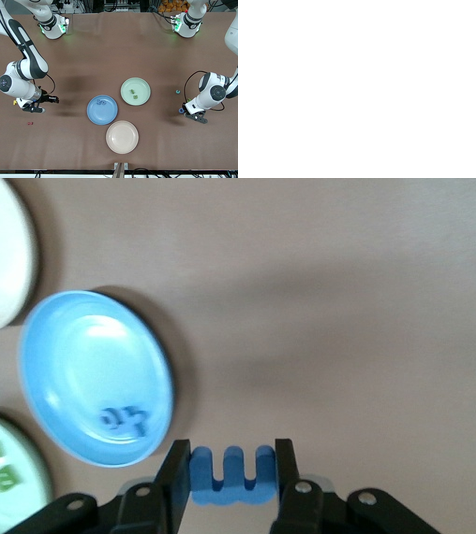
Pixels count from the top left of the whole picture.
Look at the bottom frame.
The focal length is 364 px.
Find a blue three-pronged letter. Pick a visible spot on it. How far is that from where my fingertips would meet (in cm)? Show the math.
Where the fingertips would meet: at (232, 456), depth ≈ 16.4 cm
Blue three-pronged letter: at (232, 474), depth ≈ 14.9 cm
Forward = object depth - fingertip depth = 14.9 - 16.4 = -1.5 cm
Right of the fingertips ≈ 0.1 cm
Down from the fingertips ≈ 0.2 cm
Distance = √(forward² + right² + down²) = √((-1.5)² + 0.1² + 0.2²) = 1.5 cm
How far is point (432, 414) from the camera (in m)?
0.299
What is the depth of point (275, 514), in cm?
36.2
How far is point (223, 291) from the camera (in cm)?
33.4
